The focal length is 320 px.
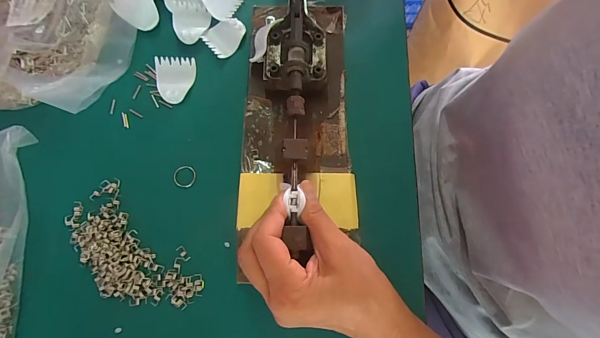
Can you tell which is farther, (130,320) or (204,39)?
(204,39)

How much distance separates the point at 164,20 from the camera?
344 millimetres

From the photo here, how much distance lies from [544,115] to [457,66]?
2.614ft

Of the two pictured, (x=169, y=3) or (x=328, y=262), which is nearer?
(x=328, y=262)

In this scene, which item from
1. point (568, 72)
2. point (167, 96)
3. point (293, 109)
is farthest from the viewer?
point (167, 96)

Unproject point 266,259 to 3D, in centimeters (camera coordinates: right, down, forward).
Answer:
(-2.3, 6.2, 22.1)

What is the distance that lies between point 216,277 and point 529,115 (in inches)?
10.72

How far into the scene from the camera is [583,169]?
0.19 metres

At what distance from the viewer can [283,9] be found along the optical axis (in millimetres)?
346

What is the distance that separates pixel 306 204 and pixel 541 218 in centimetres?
15.5

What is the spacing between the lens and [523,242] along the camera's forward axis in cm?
21.9

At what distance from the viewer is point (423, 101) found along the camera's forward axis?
44.0cm

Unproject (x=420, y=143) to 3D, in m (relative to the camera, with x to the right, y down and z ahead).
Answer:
(0.150, -0.032, 0.398)

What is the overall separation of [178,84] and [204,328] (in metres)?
0.23

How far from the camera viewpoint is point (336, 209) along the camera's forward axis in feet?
0.97

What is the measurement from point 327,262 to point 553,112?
174 millimetres

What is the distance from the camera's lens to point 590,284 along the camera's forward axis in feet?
0.58

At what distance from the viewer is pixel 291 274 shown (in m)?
0.21

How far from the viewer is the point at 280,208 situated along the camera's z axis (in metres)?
0.24

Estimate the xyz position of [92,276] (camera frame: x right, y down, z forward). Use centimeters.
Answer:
(-18.2, 9.4, 28.4)

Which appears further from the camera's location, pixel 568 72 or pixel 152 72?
pixel 152 72

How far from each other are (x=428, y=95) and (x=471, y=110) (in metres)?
0.16

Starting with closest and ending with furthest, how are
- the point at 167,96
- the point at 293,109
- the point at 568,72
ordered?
the point at 568,72, the point at 293,109, the point at 167,96
